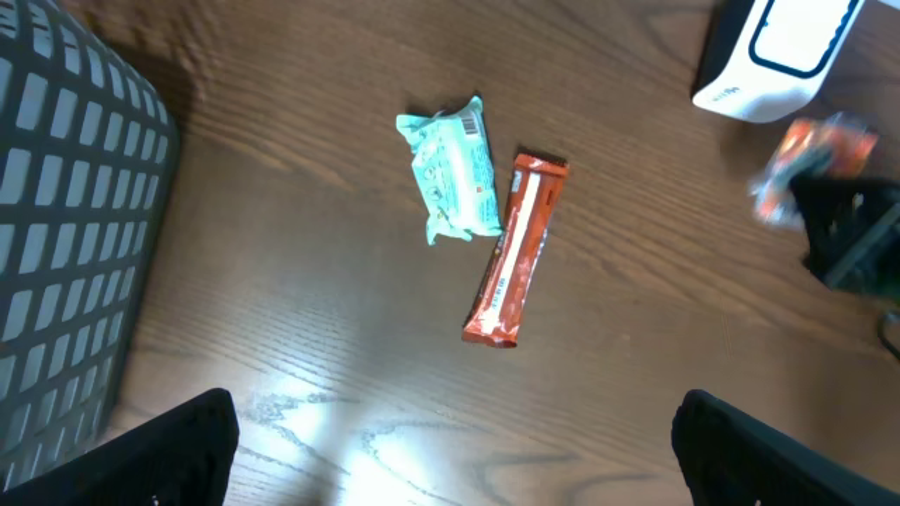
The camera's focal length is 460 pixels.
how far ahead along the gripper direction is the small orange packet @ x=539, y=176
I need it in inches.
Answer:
13.2 in.
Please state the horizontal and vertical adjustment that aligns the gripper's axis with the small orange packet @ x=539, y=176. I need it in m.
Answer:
0.078 m to the right, 0.048 m down.
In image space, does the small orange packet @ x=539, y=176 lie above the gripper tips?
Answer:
Yes.
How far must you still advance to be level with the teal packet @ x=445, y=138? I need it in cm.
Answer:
31.7 cm.
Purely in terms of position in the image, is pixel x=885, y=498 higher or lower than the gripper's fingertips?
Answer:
Lower.
